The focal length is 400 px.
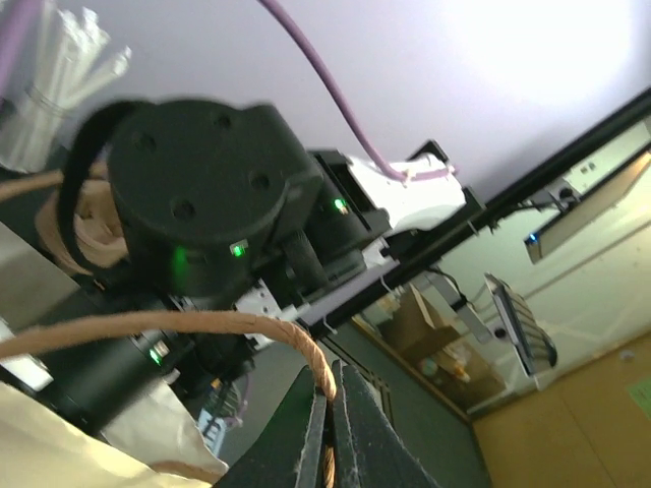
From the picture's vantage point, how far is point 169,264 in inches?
5.36

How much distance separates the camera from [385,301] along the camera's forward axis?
342.0cm

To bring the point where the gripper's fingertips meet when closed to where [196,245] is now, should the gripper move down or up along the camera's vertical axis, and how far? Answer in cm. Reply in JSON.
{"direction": "up", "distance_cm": 3.3}

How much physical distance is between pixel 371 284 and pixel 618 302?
119.05 inches

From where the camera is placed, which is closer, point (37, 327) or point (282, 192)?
point (282, 192)

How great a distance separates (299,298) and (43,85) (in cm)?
48.4

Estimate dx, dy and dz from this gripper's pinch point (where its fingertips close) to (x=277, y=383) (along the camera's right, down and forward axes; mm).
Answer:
(-90, 211, 613)

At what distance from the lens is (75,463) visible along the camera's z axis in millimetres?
133

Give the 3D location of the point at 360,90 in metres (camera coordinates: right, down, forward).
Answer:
(0.055, -0.258, 0.659)

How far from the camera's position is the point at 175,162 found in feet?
0.411

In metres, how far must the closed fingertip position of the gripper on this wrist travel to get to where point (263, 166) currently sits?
0.076

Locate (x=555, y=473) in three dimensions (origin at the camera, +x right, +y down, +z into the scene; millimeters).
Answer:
(1718, 1706, 2970)

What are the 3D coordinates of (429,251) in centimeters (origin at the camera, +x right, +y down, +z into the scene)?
(20.1, 0.9, 78.6)

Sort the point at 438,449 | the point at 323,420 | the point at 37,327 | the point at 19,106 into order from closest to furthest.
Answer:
1. the point at 323,420
2. the point at 37,327
3. the point at 19,106
4. the point at 438,449

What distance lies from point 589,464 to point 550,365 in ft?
9.175

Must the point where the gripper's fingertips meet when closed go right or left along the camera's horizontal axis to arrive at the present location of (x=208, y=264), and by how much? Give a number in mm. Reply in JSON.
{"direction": "left", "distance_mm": 41}

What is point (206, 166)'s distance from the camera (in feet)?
0.421

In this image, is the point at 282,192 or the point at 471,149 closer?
the point at 282,192

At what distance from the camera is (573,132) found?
0.695 m

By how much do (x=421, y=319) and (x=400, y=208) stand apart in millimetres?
3191

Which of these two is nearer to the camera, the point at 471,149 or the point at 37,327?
the point at 37,327

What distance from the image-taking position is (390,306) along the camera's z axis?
3.437m

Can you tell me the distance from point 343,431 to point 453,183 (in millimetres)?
349

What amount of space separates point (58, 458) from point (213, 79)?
63.3cm

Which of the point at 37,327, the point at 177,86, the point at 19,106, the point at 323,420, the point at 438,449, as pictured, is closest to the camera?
the point at 323,420

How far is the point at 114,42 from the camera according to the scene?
0.624 metres

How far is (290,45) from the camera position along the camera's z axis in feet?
2.049
